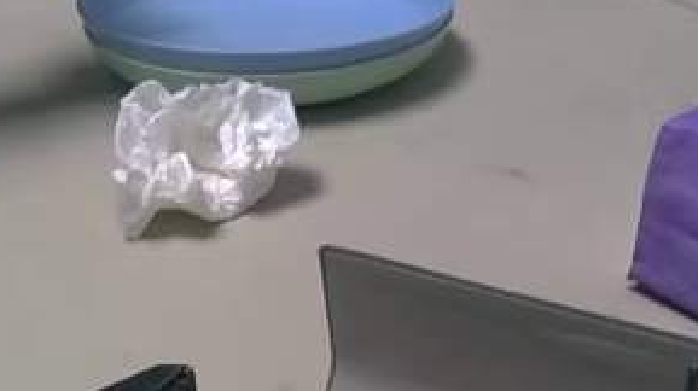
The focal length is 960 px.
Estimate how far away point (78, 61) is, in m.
0.516
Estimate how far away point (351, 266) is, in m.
0.251
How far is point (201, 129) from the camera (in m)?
0.373
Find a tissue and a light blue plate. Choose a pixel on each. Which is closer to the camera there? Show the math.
Tissue: pixel (201, 150), depth ≈ 37.5 cm
Light blue plate: pixel (218, 10), depth ≈ 54.6 cm
Compare the depths: 37.5 < 54.6
Closer to the camera: tissue
